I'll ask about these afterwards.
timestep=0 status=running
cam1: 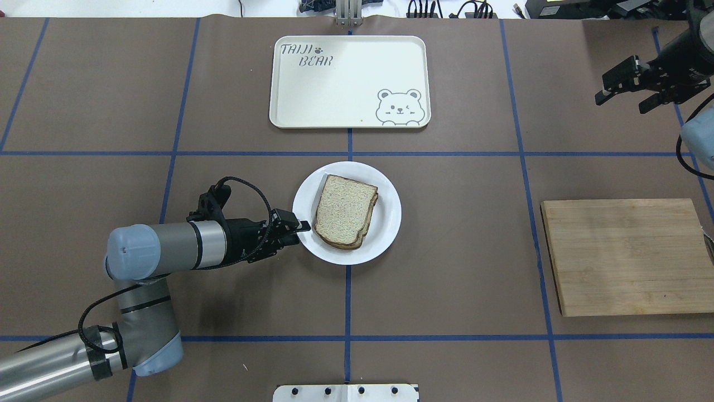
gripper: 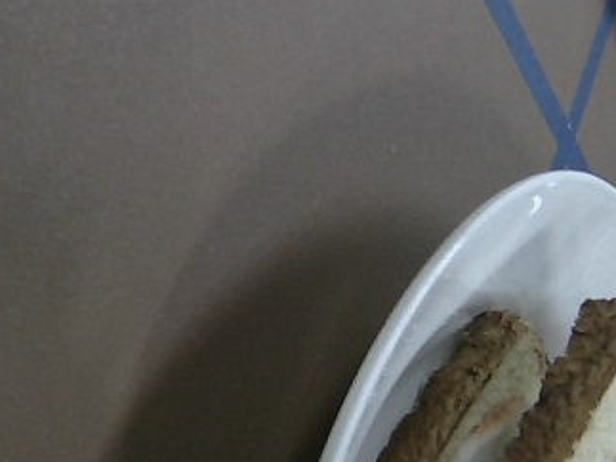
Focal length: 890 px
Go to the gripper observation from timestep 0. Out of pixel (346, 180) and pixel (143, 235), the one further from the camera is pixel (346, 180).
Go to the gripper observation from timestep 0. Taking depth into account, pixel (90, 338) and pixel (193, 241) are 3.0 centimetres apart.
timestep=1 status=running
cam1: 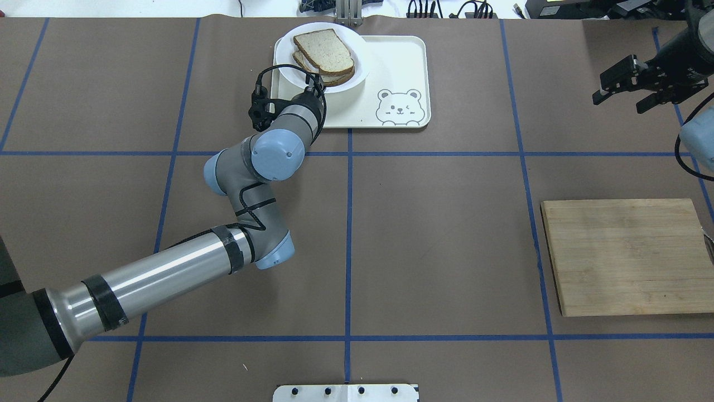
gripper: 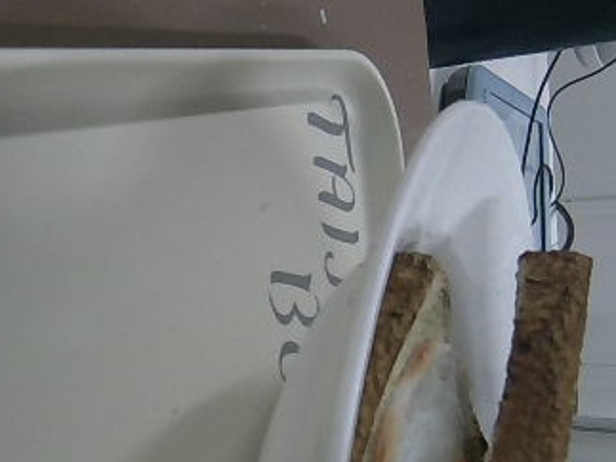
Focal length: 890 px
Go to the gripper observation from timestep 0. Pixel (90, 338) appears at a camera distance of 15.1 centimetres.
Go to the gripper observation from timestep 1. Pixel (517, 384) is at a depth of 18.3 centimetres.
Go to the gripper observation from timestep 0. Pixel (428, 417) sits 21.9 centimetres from the camera.
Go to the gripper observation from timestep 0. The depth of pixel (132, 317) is 15.8 centimetres.
